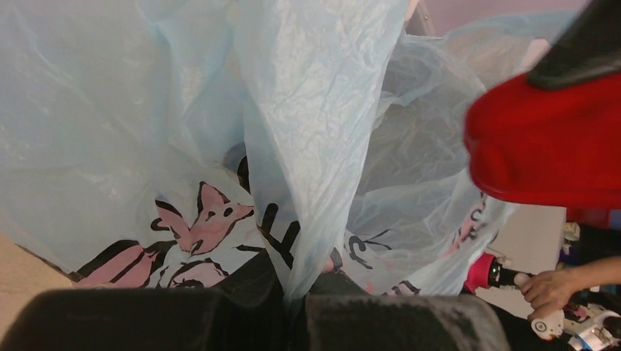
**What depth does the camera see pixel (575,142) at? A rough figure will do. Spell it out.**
Eleven centimetres.

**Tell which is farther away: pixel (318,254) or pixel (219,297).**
Pixel (318,254).

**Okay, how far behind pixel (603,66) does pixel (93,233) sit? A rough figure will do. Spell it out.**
Thirteen centimetres.

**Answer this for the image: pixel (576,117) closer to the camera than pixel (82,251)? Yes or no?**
Yes.

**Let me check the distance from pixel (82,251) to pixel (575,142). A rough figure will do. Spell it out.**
Twenty-nine centimetres.

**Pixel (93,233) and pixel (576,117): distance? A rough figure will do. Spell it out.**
Twenty-nine centimetres.

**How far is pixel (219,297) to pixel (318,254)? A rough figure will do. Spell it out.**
Five centimetres.

